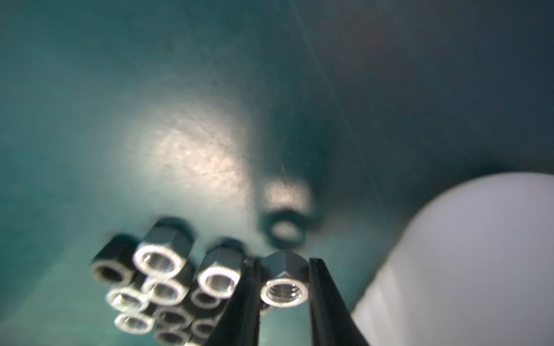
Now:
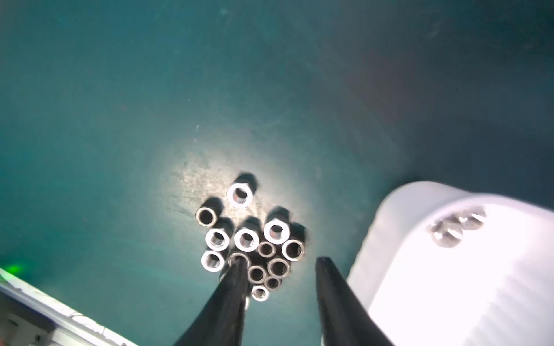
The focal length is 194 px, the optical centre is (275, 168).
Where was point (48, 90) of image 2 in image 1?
out of view
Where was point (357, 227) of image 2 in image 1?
[366, 246]
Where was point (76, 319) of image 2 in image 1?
out of view
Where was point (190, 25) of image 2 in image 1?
out of view
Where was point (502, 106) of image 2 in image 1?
out of view
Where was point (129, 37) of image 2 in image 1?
out of view
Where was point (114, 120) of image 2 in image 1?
out of view
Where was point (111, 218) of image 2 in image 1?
out of view
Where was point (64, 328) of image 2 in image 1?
out of view
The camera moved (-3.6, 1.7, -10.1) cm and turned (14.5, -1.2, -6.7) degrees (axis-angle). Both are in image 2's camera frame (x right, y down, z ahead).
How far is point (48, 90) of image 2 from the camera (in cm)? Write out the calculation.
In image 1: out of view, so can't triangulate
Depth ≈ 18.5 cm
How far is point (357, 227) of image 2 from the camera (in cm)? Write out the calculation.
In image 1: (366, 246)
Lens distortion: small
With the camera's turn undone = (366, 246) rotated by (-14.5, 1.2, 6.7) degrees = (372, 325)
Shift in y = 325 - 227 = 98 px
Pixels from centre = 325 - 168 = 157 px
Depth = (focal length * move down - pixels from centre * move ahead) / shift = (194 * 1.7 - 157 * (-10.1)) / 98 = (329.8 - (-1585.7)) / 98 = 1915.5 / 98 = 19.5 cm
